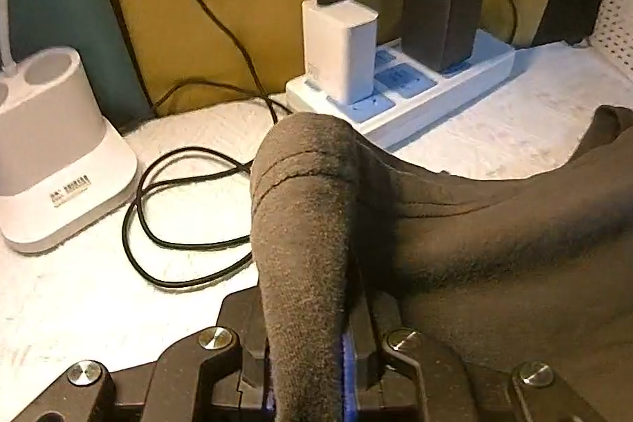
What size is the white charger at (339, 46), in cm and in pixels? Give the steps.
Physical size: about 6.2 cm
Edge pixels: (338, 100), (340, 0)
Size in pixels = sqrt((340 - 338)^2 + (100 - 0)^2) = 100 px
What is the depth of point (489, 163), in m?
0.262
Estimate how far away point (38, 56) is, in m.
0.226
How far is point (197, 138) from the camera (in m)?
0.280
